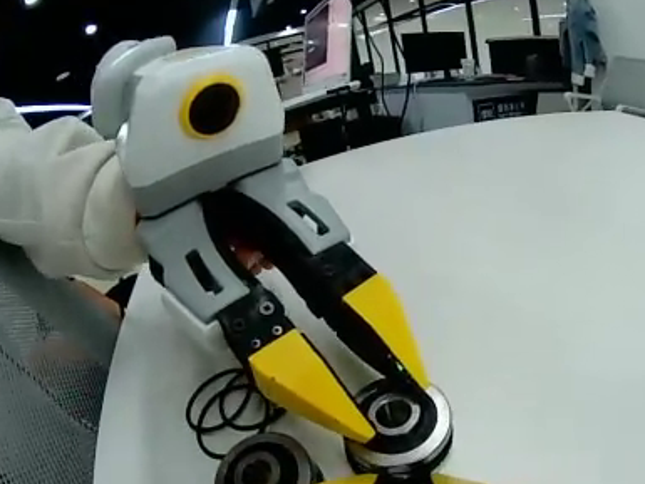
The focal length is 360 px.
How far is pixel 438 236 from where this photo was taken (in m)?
0.26

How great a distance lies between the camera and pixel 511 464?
0.10 meters

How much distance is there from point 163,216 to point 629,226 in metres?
0.31

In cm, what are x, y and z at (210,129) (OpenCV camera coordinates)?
(-4.1, -4.1, 11.9)

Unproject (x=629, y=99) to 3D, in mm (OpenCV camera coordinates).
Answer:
(1701, -981, 1397)

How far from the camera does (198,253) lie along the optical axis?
0.14 metres

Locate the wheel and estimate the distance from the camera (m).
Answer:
(406, 421), 0.108 m

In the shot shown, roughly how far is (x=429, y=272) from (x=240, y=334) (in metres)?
0.14

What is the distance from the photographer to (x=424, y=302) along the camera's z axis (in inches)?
7.70

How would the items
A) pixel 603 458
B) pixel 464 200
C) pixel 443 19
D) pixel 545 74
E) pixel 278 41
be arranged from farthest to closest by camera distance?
pixel 278 41 → pixel 443 19 → pixel 545 74 → pixel 464 200 → pixel 603 458

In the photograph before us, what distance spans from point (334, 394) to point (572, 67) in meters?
2.54

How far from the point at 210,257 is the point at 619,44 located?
251.5cm

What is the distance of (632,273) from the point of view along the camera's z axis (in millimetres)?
160

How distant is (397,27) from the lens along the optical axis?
14.333 ft

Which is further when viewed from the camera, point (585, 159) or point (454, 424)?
point (585, 159)

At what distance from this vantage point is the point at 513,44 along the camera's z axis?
2584mm

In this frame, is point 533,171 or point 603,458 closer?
point 603,458

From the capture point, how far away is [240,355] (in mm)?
116
